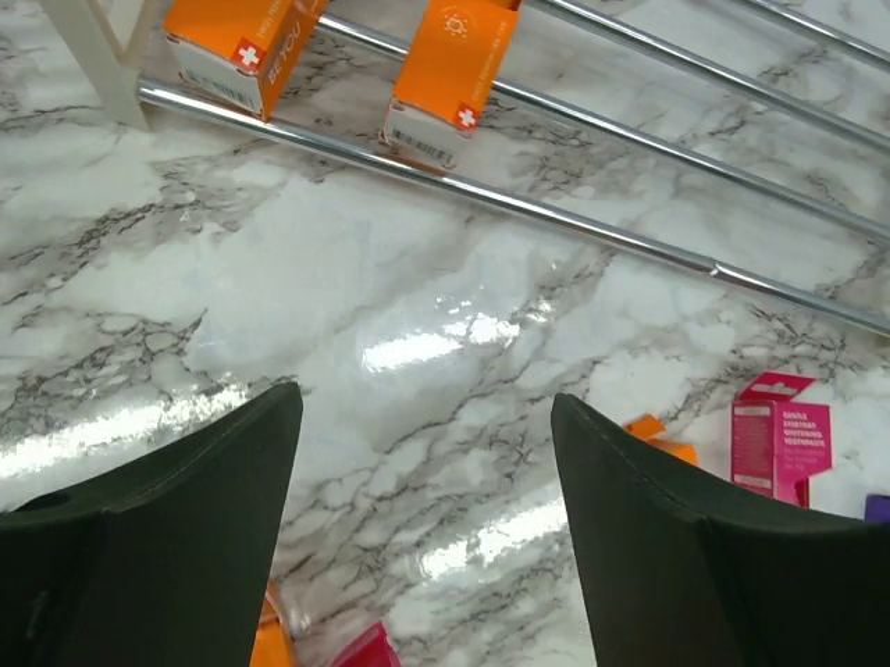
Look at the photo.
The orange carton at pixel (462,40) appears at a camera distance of 0.22 m.
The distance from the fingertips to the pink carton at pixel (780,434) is 0.22 m.
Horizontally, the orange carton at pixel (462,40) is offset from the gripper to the right.
